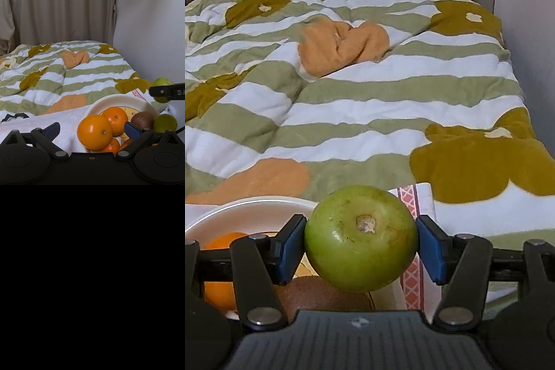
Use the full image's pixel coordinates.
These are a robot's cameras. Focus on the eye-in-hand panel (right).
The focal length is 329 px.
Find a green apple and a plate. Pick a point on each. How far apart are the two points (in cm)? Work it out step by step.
Green apple: pixel (361, 244), depth ≈ 11.5 cm
Plate: pixel (248, 205), depth ≈ 25.0 cm
Offset across the image ≈ 9.0 cm
Depth offset = 25.0 - 11.5 = 13.5 cm
Straight-line distance = √(offset across the image² + depth offset²) = √(9.0² + 13.5²) = 16.2 cm
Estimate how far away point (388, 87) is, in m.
0.673
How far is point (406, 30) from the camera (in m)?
0.786
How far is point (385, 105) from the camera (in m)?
0.638
